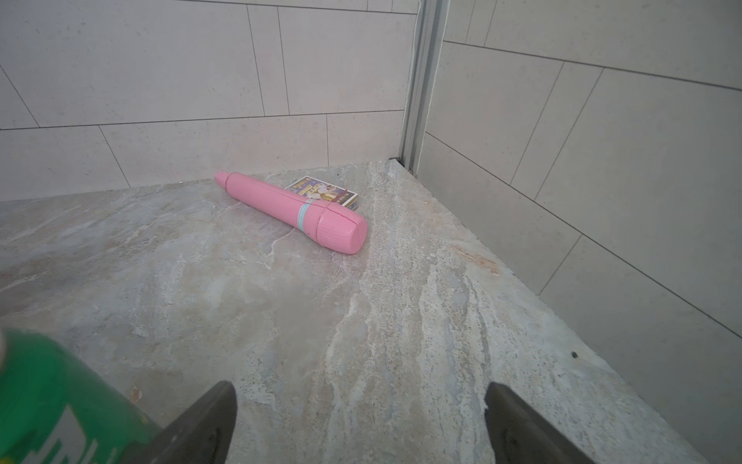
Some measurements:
* **TCP lateral offset to the pink pen-like stick at (296,209):** left 0.07 meters
* **the green can at (52,401) distance (gripper tips):** 0.10 meters
* **fingers to the pink pen-like stick at (296,209) forward along the tool axis:** 0.21 meters
